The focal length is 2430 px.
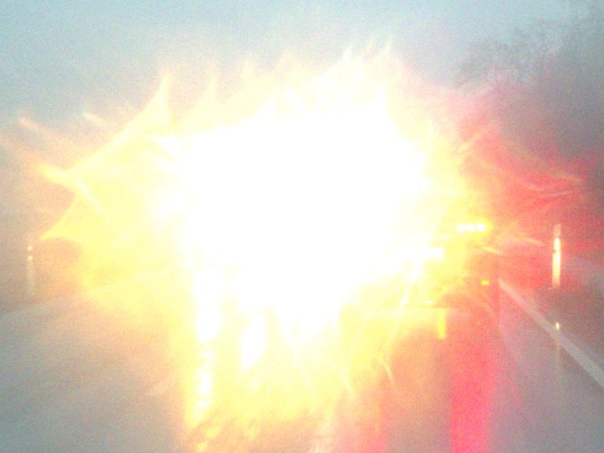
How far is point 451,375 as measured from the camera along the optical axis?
83.2ft

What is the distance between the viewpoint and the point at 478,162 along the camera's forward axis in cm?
2541

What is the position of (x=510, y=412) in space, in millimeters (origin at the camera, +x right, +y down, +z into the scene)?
(2179, 1935, 25373)

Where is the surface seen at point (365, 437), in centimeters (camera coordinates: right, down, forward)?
(66, 218, 2534)

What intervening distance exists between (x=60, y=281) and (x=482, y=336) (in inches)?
637

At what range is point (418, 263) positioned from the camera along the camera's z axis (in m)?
25.4

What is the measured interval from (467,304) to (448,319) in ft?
0.83

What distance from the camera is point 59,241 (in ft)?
133

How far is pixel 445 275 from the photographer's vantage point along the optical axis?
25336mm

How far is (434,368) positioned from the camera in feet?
83.4

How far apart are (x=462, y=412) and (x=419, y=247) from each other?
5.83 feet

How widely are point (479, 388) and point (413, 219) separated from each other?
74.2 inches

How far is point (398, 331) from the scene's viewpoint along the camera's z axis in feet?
83.9

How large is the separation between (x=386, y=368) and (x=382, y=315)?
54 centimetres

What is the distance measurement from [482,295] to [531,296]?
54 centimetres

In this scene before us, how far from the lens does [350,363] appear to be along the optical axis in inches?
1000

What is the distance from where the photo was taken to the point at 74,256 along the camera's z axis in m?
40.4

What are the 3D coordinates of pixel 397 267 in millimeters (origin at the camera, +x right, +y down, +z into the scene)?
(1002, 427, 25377)
